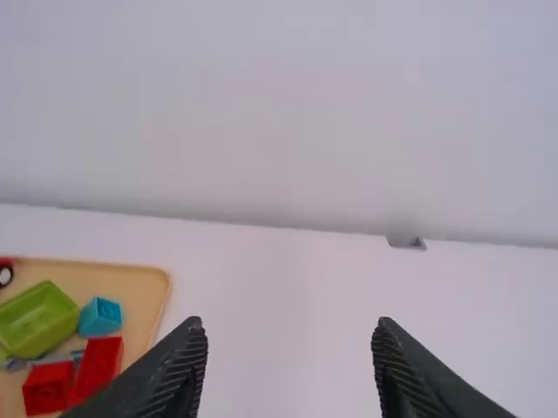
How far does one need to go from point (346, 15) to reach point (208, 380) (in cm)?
46.1

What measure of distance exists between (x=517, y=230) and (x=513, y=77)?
0.286m

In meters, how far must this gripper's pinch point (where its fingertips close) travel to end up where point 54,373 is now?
0.321

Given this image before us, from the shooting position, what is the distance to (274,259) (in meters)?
0.508

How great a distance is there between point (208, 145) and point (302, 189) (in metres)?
0.165

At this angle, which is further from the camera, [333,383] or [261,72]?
[261,72]

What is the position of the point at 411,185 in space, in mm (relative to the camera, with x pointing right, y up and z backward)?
(208, 46, -567)

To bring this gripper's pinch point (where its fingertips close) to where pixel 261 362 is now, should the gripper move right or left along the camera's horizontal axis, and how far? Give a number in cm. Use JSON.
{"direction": "left", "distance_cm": 2.7}

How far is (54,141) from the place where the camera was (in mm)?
514

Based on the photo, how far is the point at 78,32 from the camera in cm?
43.7

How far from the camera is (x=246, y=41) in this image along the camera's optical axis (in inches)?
17.55

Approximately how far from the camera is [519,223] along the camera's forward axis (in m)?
0.614

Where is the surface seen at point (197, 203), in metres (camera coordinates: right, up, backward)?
(-0.151, 0.015, -0.576)

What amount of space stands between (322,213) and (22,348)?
0.434 meters

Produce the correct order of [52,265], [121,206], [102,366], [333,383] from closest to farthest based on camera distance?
[102,366] < [333,383] < [52,265] < [121,206]

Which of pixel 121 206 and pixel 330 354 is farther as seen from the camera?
pixel 121 206

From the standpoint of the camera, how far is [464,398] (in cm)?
5.5

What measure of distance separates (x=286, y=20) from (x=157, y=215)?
1.214ft

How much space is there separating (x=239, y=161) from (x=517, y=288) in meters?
0.472

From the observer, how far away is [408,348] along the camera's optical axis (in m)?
0.073

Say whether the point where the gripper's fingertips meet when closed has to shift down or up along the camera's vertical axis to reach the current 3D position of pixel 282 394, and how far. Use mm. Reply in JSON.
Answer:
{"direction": "down", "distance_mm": 151}

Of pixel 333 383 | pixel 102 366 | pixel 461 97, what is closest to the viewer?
pixel 102 366

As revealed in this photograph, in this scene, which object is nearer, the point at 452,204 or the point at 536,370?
the point at 536,370

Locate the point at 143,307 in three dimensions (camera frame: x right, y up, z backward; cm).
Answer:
(-17.3, -11.6, -41.0)

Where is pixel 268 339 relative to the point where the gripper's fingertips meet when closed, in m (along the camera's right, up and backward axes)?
(-0.022, -0.114, -0.301)

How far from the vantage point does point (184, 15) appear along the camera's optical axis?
429 millimetres

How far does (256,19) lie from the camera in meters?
0.432
